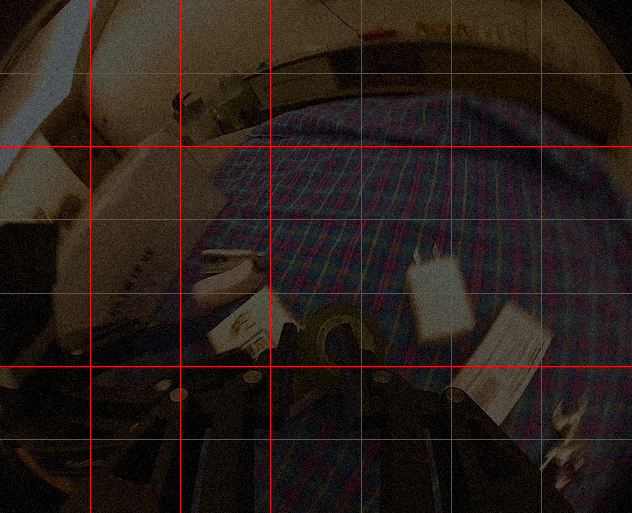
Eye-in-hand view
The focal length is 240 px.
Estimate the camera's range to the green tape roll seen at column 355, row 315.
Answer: 11.5 centimetres
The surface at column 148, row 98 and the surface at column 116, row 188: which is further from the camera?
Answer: the surface at column 148, row 98
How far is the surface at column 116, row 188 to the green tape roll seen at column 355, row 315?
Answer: 22.3 centimetres
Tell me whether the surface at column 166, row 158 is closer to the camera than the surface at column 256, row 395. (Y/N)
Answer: N
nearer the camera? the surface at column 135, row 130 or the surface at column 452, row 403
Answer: the surface at column 452, row 403
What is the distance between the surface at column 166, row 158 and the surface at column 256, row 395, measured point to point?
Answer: 22.9 centimetres
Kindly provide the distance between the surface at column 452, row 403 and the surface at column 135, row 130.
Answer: 439.0 centimetres
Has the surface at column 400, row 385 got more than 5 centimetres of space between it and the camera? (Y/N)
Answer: Y
